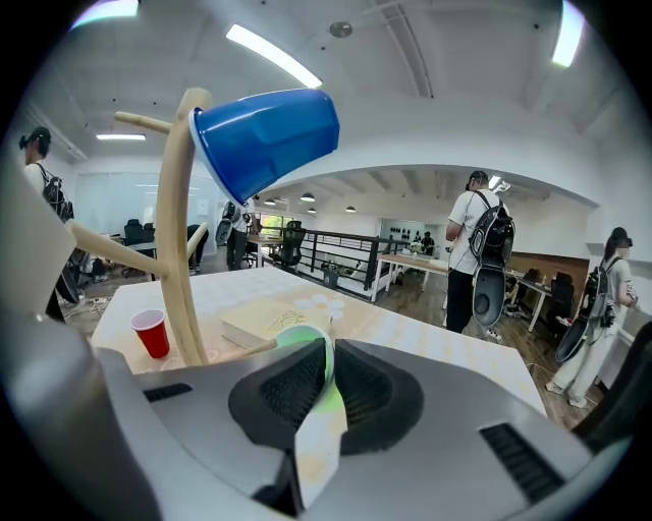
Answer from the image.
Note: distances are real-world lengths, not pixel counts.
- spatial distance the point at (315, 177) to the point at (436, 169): 2.41 metres
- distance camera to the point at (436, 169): 1.88 metres
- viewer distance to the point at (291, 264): 2.86 metres
